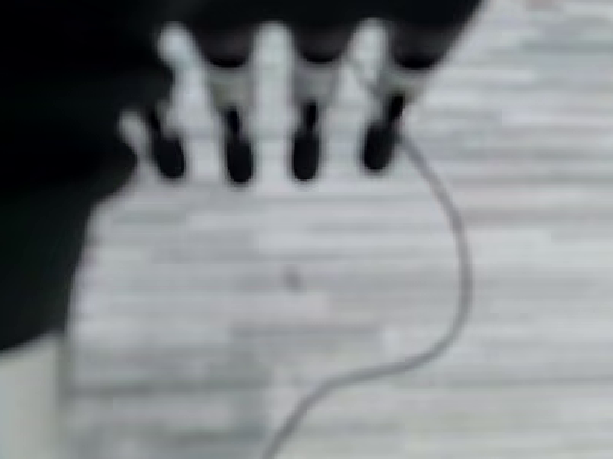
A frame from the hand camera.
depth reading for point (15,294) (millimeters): 156
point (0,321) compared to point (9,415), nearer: point (0,321)
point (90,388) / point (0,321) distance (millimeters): 471
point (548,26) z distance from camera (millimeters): 1038
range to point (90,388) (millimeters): 572
